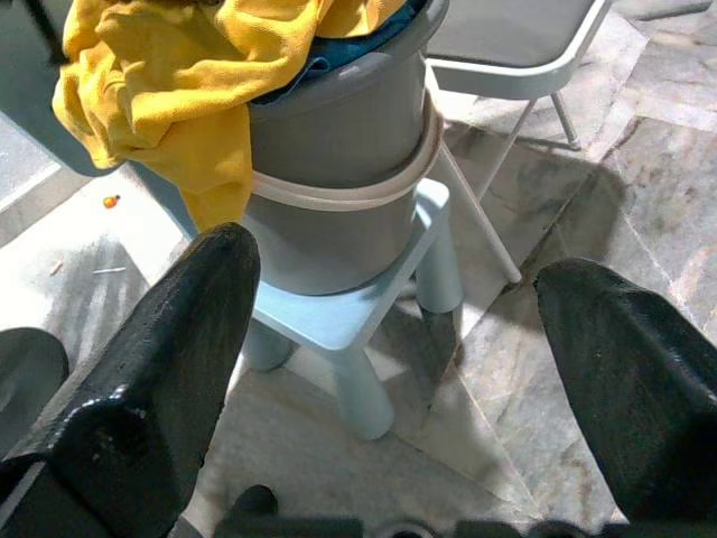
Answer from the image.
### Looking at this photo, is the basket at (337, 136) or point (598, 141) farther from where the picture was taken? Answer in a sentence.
That would be point (598, 141).

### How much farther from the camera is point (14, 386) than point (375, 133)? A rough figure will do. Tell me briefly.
Approximately 48 cm.

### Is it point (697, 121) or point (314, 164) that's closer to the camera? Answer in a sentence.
That would be point (314, 164).

